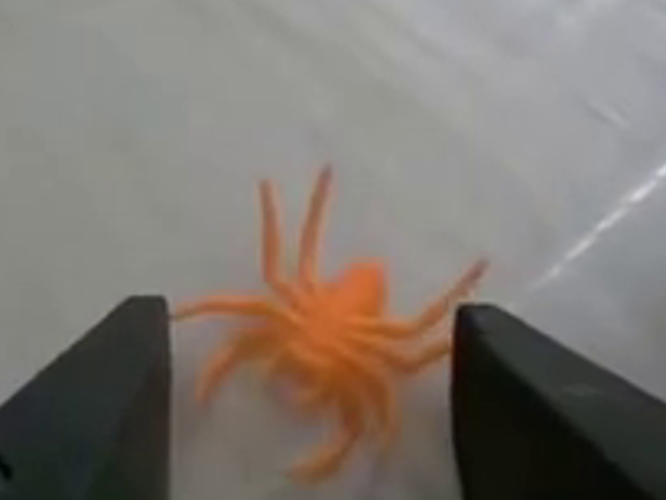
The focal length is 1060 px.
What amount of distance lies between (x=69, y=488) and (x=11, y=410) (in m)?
0.013

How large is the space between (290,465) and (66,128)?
0.164 feet

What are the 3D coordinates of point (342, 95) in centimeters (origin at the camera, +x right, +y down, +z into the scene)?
(0.1, -2.0, 13.8)

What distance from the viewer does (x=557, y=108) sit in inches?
5.59

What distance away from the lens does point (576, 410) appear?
84 mm

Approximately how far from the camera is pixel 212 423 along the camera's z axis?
0.112m

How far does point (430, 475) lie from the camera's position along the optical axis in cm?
11.3

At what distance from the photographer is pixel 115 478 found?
7.4 cm

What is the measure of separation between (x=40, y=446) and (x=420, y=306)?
59 mm

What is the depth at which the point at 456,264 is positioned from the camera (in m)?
0.127

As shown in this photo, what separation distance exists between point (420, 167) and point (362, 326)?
25 millimetres

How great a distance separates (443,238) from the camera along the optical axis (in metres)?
0.129

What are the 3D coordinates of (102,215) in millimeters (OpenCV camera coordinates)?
(-27, -4, 123)

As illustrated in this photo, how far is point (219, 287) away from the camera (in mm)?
121

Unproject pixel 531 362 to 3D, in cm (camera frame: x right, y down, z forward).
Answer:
(1.7, 0.9, 9.4)

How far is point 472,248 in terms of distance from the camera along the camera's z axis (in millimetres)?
129

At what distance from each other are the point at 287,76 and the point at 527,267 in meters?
0.039

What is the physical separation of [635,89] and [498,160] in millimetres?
24
